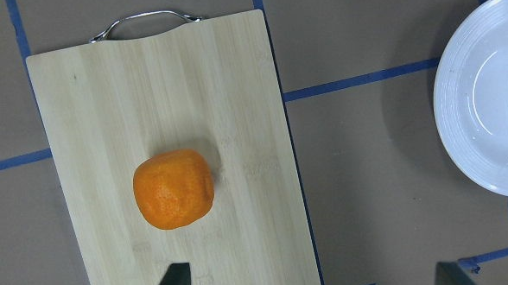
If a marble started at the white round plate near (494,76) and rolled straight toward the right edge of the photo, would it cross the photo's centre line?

No

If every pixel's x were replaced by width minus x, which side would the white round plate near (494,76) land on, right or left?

Left

